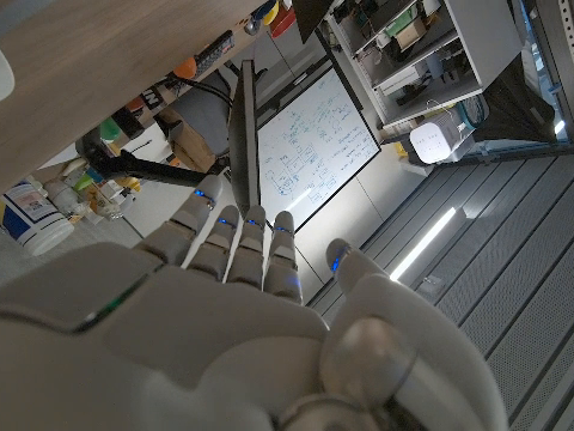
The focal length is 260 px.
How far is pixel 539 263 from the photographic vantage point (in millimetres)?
1371

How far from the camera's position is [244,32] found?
106.2 centimetres

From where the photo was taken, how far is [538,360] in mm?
1077

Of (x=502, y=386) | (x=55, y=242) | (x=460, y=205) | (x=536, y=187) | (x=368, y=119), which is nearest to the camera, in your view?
(x=55, y=242)

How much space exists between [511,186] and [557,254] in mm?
728

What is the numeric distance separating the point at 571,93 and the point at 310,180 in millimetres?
1736

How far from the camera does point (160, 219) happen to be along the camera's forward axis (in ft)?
7.065

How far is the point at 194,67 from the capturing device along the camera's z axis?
0.854 meters

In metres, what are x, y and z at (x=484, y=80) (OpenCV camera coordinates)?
(1.204, -0.753, 1.579)

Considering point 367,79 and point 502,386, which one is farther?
point 367,79

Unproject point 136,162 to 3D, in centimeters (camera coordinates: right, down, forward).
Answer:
(-39.7, -13.0, 72.5)

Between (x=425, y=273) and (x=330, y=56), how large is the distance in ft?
5.605

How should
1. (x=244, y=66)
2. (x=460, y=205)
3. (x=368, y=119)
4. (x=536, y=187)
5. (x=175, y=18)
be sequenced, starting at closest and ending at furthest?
(x=175, y=18) → (x=244, y=66) → (x=536, y=187) → (x=460, y=205) → (x=368, y=119)

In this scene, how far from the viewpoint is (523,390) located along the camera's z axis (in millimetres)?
1036

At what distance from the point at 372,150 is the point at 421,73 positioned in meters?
0.616

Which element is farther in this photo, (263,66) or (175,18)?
(263,66)

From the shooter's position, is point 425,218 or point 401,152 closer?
point 425,218

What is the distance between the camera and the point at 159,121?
4.663 ft

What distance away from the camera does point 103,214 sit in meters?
1.169

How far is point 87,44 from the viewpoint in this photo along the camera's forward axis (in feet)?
0.975

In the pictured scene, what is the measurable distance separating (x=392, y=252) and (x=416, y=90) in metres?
1.282

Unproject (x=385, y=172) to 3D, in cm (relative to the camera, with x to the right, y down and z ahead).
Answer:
(98.5, -38.7, 260.2)

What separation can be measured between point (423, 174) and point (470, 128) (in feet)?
2.006
